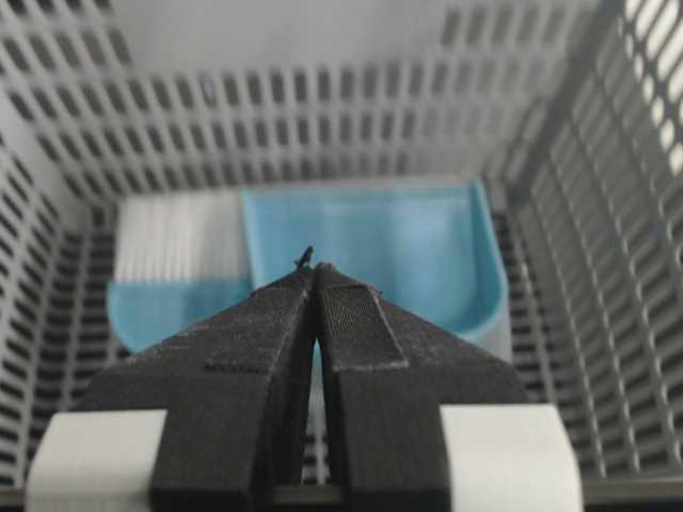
(1) the depth at the surface at (x=597, y=357)? Use millimetres. A rough figure will do.
Solution: 446 mm
(2) the depth at the surface at (x=48, y=244)? Use millimetres. A rough figure will do.
Solution: 529 mm
(3) the depth at the surface at (x=220, y=118)? Use millimetres. A rough figure will do.
Solution: 511 mm
(4) the depth at the surface at (x=408, y=105)? Use millimetres. A rough figure will do.
Solution: 513 mm
(5) the depth at the surface at (x=641, y=354)? Use millimetres. A rough figure will do.
Solution: 399 mm
